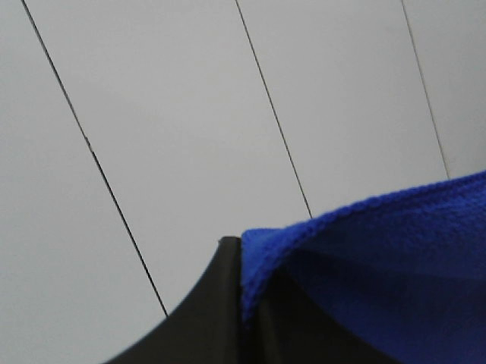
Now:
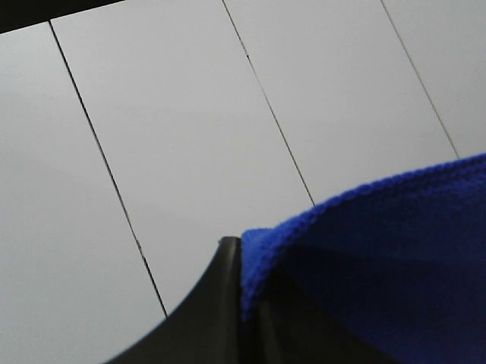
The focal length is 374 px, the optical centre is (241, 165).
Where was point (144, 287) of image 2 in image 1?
[89, 174]
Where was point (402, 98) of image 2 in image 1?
out of view
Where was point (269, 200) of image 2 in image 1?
[223, 91]
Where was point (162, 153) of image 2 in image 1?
[103, 29]
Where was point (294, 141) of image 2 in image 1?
[253, 27]
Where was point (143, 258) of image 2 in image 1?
[87, 144]
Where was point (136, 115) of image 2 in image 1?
out of view
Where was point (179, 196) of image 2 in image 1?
[125, 81]
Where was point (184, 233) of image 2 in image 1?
[132, 121]
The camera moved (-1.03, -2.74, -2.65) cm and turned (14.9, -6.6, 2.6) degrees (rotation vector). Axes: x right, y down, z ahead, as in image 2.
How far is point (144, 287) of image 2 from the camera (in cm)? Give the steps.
Match in image 1: (89, 174)
Lens distortion: small
With the camera's turn undone = (89, 174) rotated by (-14.9, 6.6, -2.6) degrees = (135, 278)
Shift in x = 135 − 144 = -9 px, too small to triangulate
Depth ≈ 80.3 cm
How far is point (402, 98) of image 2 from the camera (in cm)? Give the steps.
Match in image 1: out of view, so can't triangulate
Depth ≈ 98.7 cm
